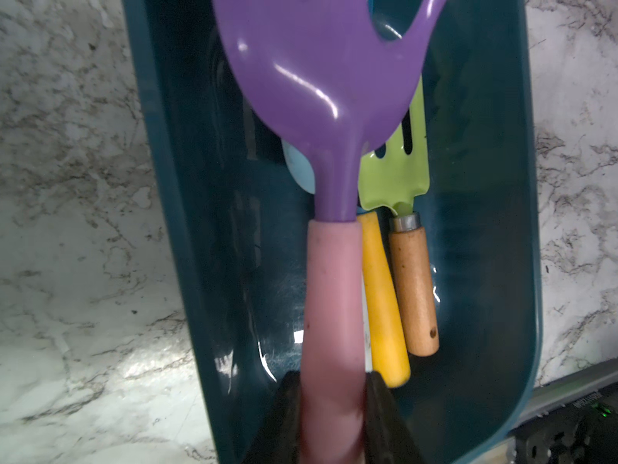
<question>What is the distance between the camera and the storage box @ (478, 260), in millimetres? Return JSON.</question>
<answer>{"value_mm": 152}</answer>
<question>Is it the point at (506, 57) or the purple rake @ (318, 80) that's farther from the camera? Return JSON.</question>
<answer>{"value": "point at (506, 57)"}</answer>
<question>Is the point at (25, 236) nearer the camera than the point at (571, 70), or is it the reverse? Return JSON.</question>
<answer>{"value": "point at (25, 236)"}</answer>
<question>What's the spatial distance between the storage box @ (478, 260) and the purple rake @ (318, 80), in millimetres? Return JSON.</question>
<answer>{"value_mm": 141}</answer>
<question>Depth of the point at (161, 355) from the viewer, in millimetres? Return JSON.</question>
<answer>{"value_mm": 140}</answer>
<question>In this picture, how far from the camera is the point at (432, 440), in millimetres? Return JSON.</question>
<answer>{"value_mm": 131}</answer>
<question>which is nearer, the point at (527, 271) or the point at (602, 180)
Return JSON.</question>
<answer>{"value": "point at (527, 271)"}</answer>
